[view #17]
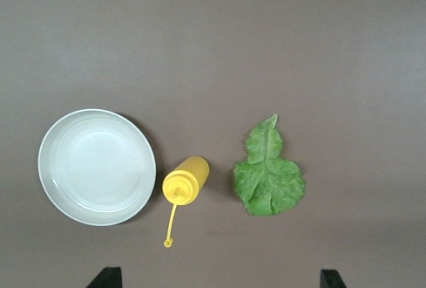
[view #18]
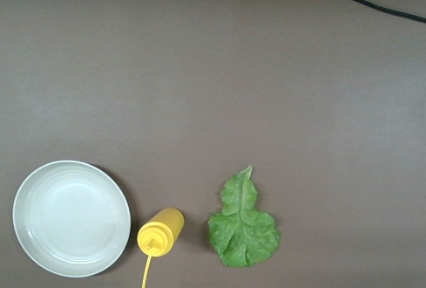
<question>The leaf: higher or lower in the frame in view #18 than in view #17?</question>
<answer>Lower.</answer>
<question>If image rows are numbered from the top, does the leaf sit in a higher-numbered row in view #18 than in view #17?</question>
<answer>Yes.</answer>
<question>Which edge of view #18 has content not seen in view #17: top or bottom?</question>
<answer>Top.</answer>
